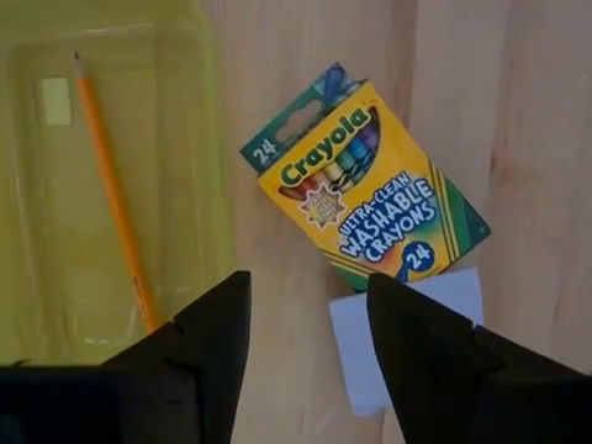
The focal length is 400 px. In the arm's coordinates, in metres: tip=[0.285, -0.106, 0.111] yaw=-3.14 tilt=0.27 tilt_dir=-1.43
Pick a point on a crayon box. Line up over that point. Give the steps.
Crayon box: pixel (352, 178)
Where the gripper would land: (305, 243)
Offset right in the image ≈ 0.022 m
Offset up in the image ≈ 0.036 m
Image right, in the arm's axes = (cos(yaw), sin(yaw)) = (cos(-3.14), sin(-3.14)) = (-1.000, -0.002)
Image up, in the arm's axes = (-sin(yaw), cos(yaw)) = (0.002, -1.000)
Move = offset right × image right + offset up × image up = 0.022 × (-1.000, -0.002) + 0.036 × (0.002, -1.000) = (-0.022, -0.036) m
New position = tip + move = (0.285, -0.106) + (-0.022, -0.036) = (0.263, -0.142) m
Length of the move = √((-0.022)² + (-0.036)²) = 0.042 m
Lined up to begin with (within 0.02 m)? 0.042 ≥ 0.02, so no
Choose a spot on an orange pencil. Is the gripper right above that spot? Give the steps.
Orange pencil: pixel (130, 248)
Where the gripper would land: (305, 243)
Offset right in the image ≈ -0.099 m
Offset up in the image ≈ -0.003 m
Image right, in the arm's axes = (cos(yaw), sin(yaw)) = (cos(-3.14), sin(-3.14)) = (-1.000, -0.002)
Image up, in the arm's axes = (-sin(yaw), cos(yaw)) = (0.002, -1.000)
Move = offset right × image right + offset up × image up = -0.099 × (-1.000, -0.002) + (-0.003) × (0.002, -1.000) = (0.099, 0.003) m
New position = tip + move = (0.285, -0.106) + (0.099, 0.003) = (0.384, -0.103) m
Length of the move = √(0.099² + 0.003²) = 0.099 m
Lined up (within 0.02 m)? 0.099 ≥ 0.02, so no
